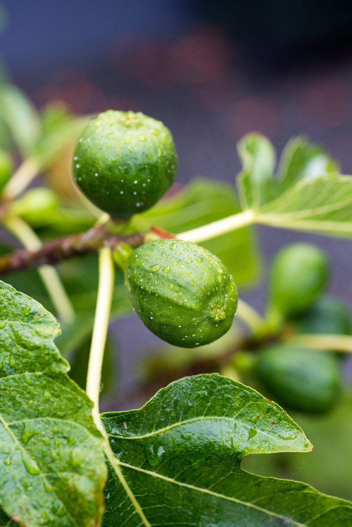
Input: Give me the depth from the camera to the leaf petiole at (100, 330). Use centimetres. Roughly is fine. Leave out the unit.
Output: 23
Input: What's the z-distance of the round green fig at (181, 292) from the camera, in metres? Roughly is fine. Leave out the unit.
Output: 0.22
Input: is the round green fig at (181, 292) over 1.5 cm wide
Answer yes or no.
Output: yes
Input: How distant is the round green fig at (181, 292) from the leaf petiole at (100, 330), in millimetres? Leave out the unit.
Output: 31
